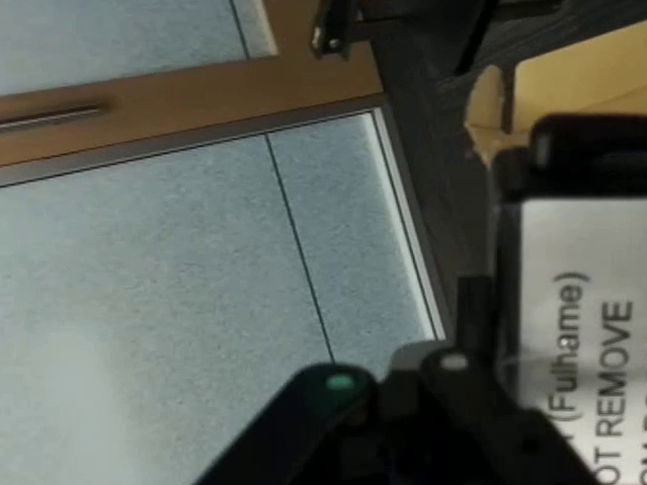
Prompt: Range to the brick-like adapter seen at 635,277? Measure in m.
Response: 0.12 metres.

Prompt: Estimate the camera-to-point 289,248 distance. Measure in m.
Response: 2.23 metres.

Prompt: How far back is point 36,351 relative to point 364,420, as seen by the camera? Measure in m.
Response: 1.89 metres.

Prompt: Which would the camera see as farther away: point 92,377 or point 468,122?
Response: Point 92,377.

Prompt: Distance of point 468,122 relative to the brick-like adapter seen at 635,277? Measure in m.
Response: 0.27 metres.

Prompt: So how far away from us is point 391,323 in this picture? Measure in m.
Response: 2.32 metres.

